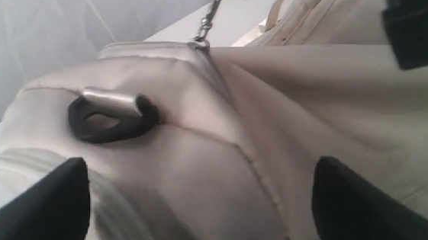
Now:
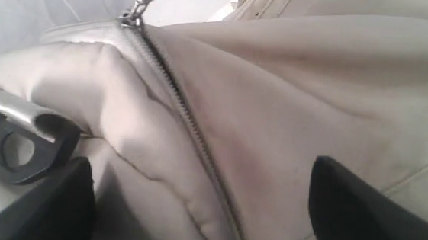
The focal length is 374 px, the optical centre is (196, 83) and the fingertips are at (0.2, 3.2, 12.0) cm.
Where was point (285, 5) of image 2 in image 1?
[311, 31]
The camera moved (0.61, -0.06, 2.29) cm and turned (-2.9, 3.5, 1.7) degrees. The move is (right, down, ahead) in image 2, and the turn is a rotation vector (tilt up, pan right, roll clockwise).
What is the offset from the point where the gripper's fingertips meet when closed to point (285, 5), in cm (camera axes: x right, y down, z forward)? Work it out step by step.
In image 1: (311, 31)
Lens distortion: small
Corrected for the turn = (311, 31) rotated by (2.9, -3.5, -1.7) degrees = (285, 10)
Parallax in y = 10 - 5 = 5 px, too small to triangulate
Depth by eye ≈ 26.5 cm
Right of the camera = (x - centre x) · depth / focal length = (285 - 196) · 26.5 / 374 = 6.3 cm
Down from the camera = (y - centre y) · depth / focal length = (5 - 83) · 26.5 / 374 = -5.5 cm
From the fingertips = (right, down, depth) - fingertips = (6.3, -5.5, 26.5) - (0.2, 3.2, 12.0) = (6.1, -8.7, 14.5) cm
Between the fingers? no
